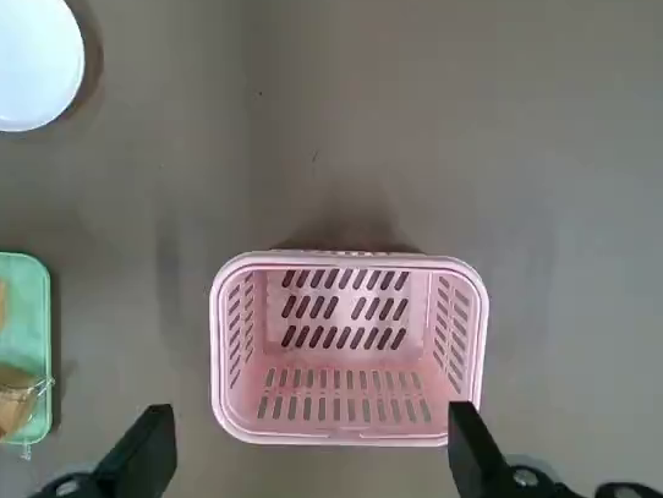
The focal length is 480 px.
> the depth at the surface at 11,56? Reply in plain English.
The camera is 562 mm from the surface at 11,56.
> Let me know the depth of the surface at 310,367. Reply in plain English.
Somewhere near 624 mm.
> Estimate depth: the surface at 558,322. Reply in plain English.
Approximately 624 mm.
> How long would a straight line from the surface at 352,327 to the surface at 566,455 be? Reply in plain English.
Straight line: 359 mm.
